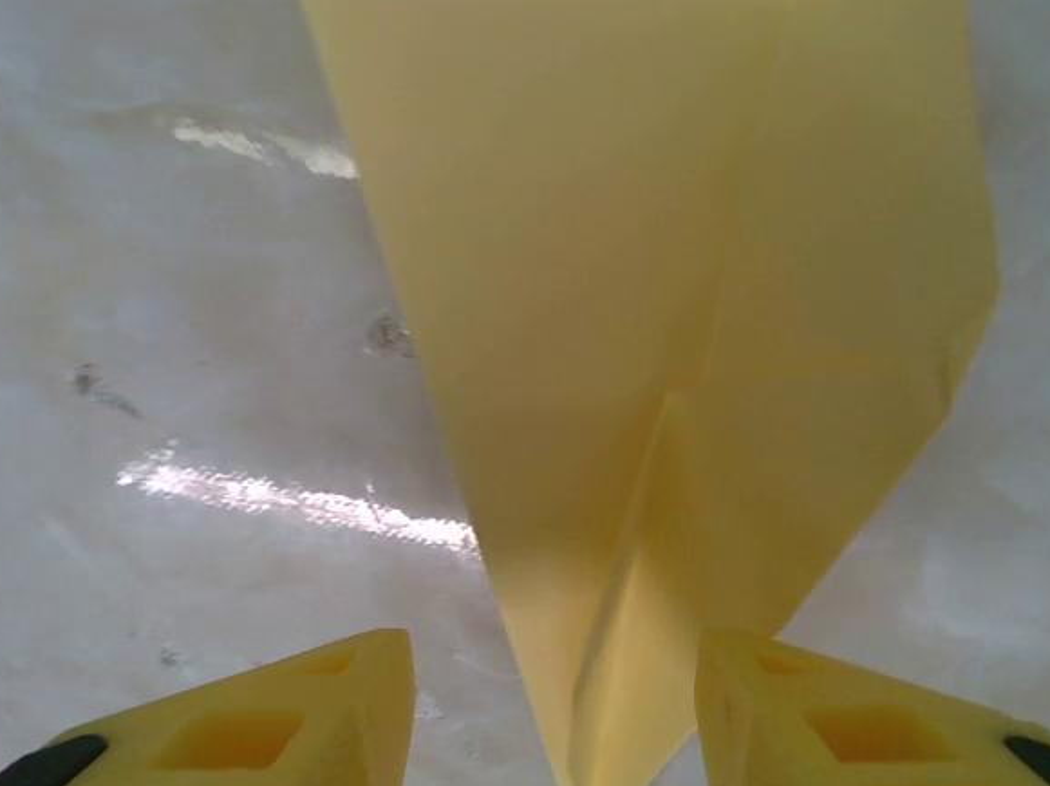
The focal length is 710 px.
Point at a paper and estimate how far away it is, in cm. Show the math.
Position in the image: (678, 196)
Opposite edges: (430, 392), (988, 210)
Span in pixels = √((988 − 430)² + (392 − 210)²) = 587 px
Actual span ≈ 9.5 cm
Depth = focal length × actual span ÷ span in pixels = 710 × 9.5 ÷ 587 = 11.5 cm
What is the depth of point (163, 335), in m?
0.118
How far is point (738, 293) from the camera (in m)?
0.116
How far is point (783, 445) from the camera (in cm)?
12.3
